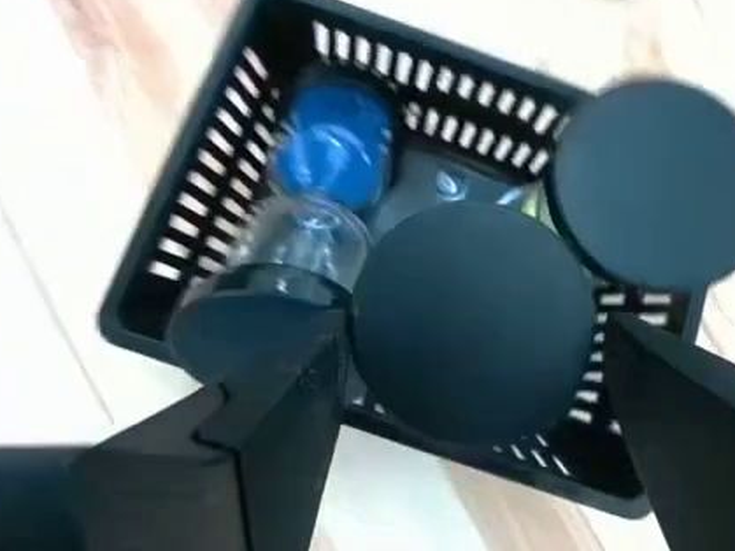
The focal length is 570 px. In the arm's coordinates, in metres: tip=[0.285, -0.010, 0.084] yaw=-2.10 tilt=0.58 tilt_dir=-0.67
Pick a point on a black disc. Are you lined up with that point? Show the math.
Black disc: pixel (470, 293)
Spot straight below the gripper: (478, 334)
Gap right in the image: about -0.002 m
Gap up in the image: about 0.007 m
Image right, in the arm's axes = (cos(yaw), sin(yaw)) = (cos(-2.10), sin(-2.10)) = (-0.505, -0.863)
Image up, in the arm's axes = (-sin(yaw), cos(yaw)) = (0.863, -0.505)
Move = gap right * image right + gap up * image up = -0.002 * (-0.505, -0.863) + 0.007 * (0.863, -0.505) = (0.007, -0.002) m
Target = tip + move = (0.285, -0.010) + (0.007, -0.002) = (0.292, -0.012) m
Length of the move = sqrt(0.007^2 + (-0.002)^2) = 0.007 m
Lined up (within 0.02 m)? 0.007 < 0.02, so yes
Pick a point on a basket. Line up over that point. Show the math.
Basket: pixel (483, 106)
Spot straight below the gripper: (478, 334)
Gap right in the image: about 0.014 m
Gap up in the image: about 0.077 m
Image right, in the arm's axes = (cos(yaw), sin(yaw)) = (cos(-2.10), sin(-2.10)) = (-0.505, -0.863)
Image up, in the arm's axes = (-sin(yaw), cos(yaw)) = (0.863, -0.505)
Move = gap right * image right + gap up * image up = 0.014 * (-0.505, -0.863) + 0.077 * (0.863, -0.505) = (0.059, -0.051) m
Target = tip + move = (0.285, -0.010) + (0.059, -0.051) = (0.344, -0.061) m
Length of the move = sqrt(0.059^2 + (-0.051)^2) = 0.078 m
Lined up already (within 0.02 m)? 0.078 >= 0.02, so no
